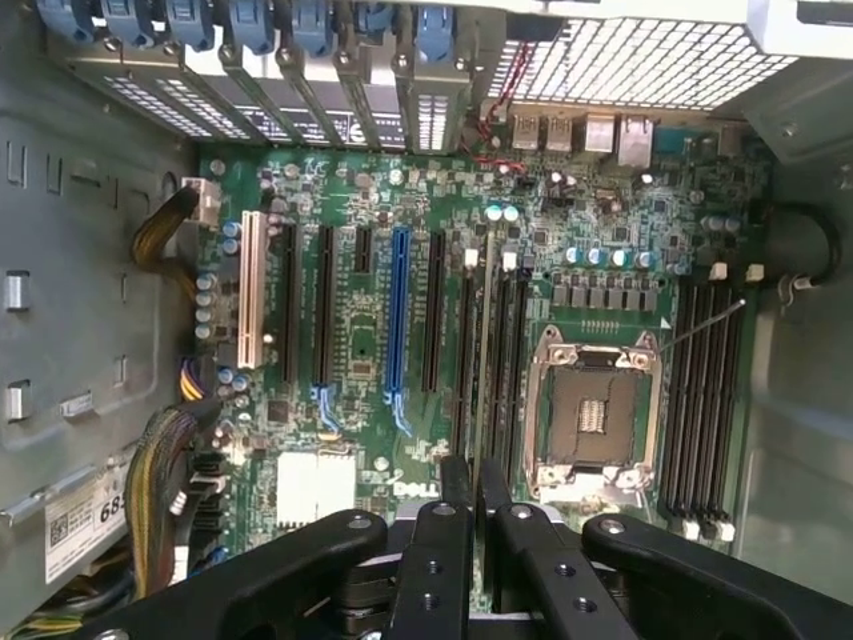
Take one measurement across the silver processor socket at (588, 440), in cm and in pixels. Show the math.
Actual span ≈ 8.9 cm
Endpoints: (585, 498), (595, 345)
Span in the image = √((595 - 585)² + (498 - 345)²) = 153 px
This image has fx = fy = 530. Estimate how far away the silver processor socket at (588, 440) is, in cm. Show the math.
Distance from the camera = focal length × actual span / span in the image = 530 × 8.9 / 153 = 30.8 cm
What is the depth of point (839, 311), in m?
0.25
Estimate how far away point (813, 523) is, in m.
0.26
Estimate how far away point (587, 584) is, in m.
0.08
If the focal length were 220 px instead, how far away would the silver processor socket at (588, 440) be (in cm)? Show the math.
Distance from the camera = focal length × actual span / span in the image = 220 × 8.9 / 153 = 12.8 cm
